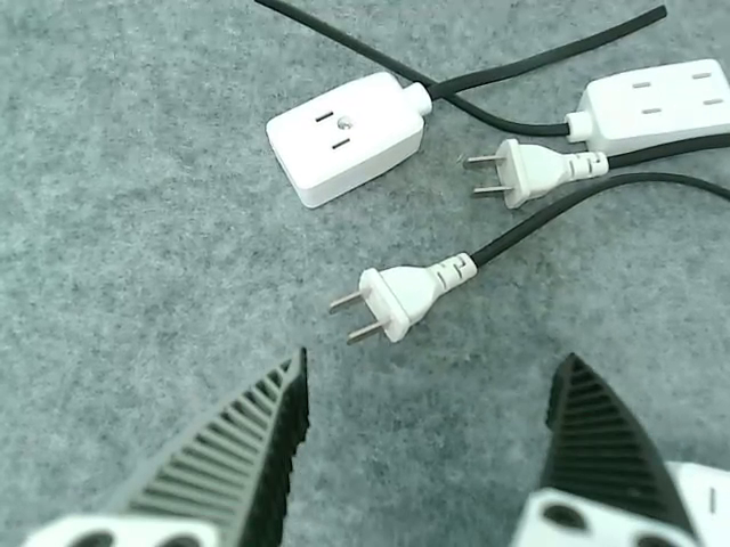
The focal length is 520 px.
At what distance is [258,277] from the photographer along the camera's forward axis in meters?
0.156

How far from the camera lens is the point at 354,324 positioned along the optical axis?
155mm

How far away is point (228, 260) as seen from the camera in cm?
15.6

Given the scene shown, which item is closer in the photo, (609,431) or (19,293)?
(609,431)

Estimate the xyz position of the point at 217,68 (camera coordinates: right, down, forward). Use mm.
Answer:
(-45, -66, 173)

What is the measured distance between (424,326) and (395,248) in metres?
0.026

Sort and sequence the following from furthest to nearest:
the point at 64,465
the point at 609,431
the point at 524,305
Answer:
the point at 524,305
the point at 64,465
the point at 609,431

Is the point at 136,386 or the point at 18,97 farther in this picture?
the point at 18,97

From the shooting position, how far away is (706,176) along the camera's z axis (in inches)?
7.06

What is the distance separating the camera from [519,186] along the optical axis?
0.532 ft

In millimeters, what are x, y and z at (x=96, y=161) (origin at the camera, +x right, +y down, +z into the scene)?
(-80, -33, 162)

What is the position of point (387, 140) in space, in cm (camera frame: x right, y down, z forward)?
(1.0, -3.8, 15.6)

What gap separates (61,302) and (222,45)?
0.319ft

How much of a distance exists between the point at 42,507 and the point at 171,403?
1.57 inches

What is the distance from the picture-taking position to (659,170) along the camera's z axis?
17.8 centimetres

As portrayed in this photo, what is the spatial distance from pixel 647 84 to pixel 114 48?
175 millimetres

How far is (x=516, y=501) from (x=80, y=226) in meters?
0.150

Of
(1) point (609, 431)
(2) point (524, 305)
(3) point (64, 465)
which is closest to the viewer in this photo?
(1) point (609, 431)

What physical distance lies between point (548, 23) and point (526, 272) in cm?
10.0

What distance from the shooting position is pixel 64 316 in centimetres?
14.8

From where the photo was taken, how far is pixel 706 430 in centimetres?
16.1

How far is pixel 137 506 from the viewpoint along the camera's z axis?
76 mm

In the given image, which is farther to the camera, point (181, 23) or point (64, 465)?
point (181, 23)
